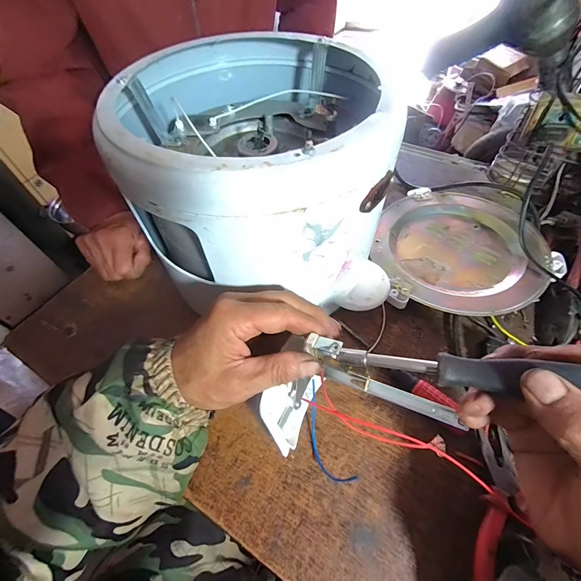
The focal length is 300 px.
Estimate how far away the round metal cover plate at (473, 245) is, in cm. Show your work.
Edges: (374, 233), (550, 280)
Physical span ≈ 23.7 cm
Span in pixels = √((550 - 374)² + (280 - 233)²) = 182 px
Distance = focal length × physical span / span in pixels = 300 × 23.7 / 182 = 39.1 cm
